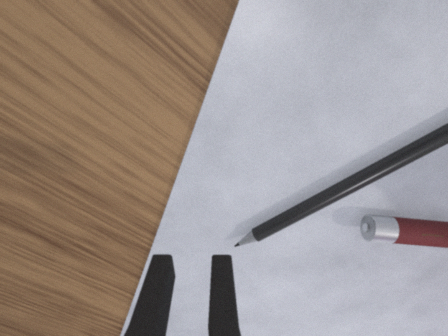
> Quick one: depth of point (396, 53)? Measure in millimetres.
~118 mm
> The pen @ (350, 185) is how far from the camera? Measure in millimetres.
~147 mm
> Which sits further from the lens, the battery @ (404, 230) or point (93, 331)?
Point (93, 331)
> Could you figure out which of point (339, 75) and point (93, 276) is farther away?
Point (93, 276)
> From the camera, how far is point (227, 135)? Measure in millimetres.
~137 mm
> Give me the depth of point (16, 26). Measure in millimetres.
~110 mm
